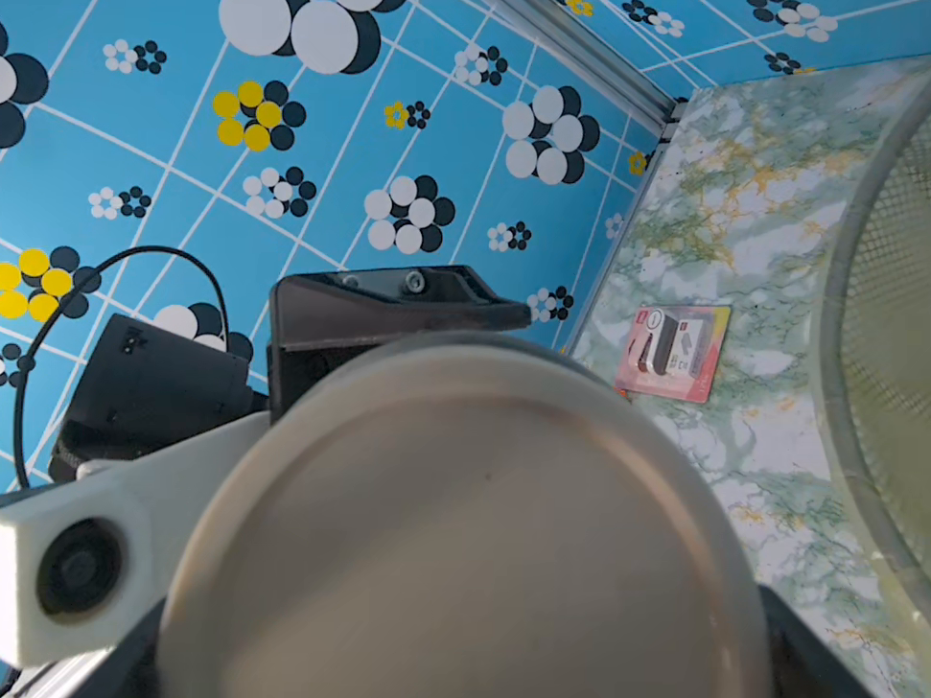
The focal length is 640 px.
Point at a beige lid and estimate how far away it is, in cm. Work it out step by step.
Pixel: (465, 599)
Edges: (171, 594), (757, 594)
Size in the image = 757 - 171 = 586 px
Real size ≈ 7.3 cm
Distance from the camera = focal length · real size / size in the image = 640 · 7.3 / 586 = 8.0 cm
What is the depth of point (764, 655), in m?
0.078
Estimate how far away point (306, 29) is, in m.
0.763
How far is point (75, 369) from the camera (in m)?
0.732
